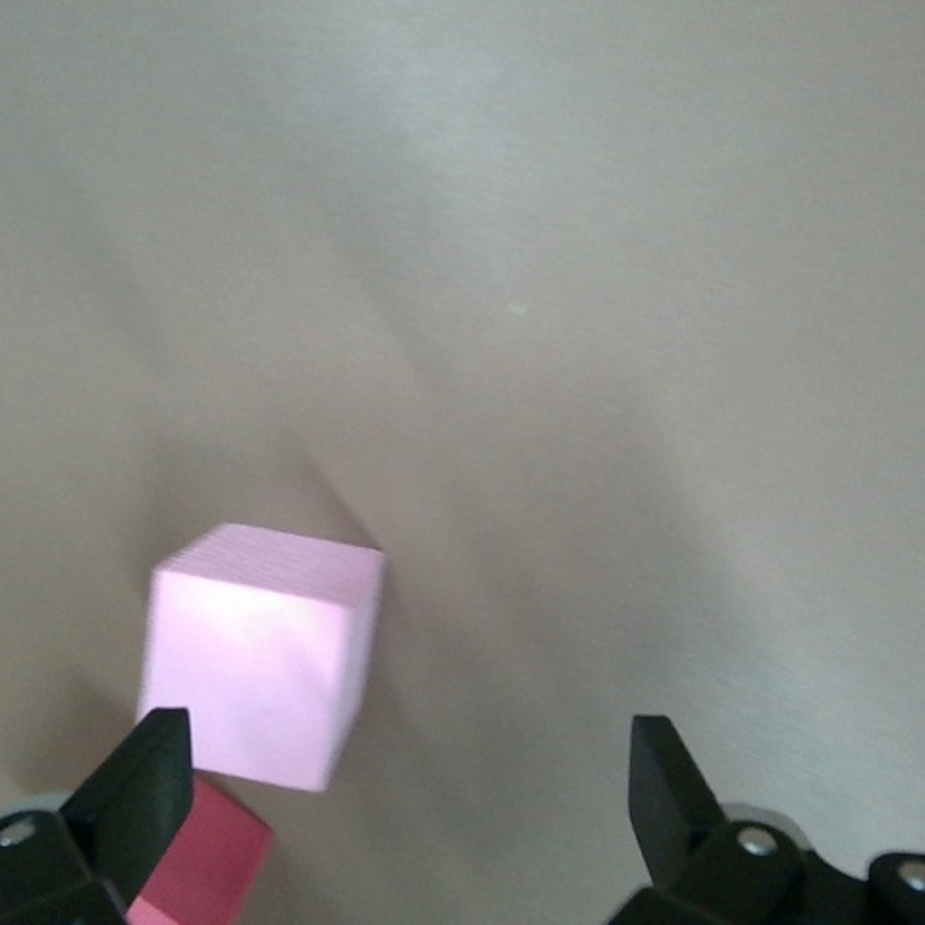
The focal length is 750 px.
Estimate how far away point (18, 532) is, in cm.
28.6
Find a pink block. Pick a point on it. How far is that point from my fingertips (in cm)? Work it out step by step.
Where the fingertips would meet: at (412, 753), depth ≈ 16.4 cm
Pink block: at (263, 615), depth ≈ 22.2 cm
Ahead = object depth − fingertip depth = 22.2 − 16.4 = 5.8 cm
Right of the fingertips ≈ -4.8 cm
Down from the fingertips ≈ -1.9 cm
Total distance = √(ahead² + right² + down²) = √(5.8² + (-4.8)² + (-1.9)²) = 7.8 cm
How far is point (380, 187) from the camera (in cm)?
25.4
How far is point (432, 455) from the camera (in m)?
0.270
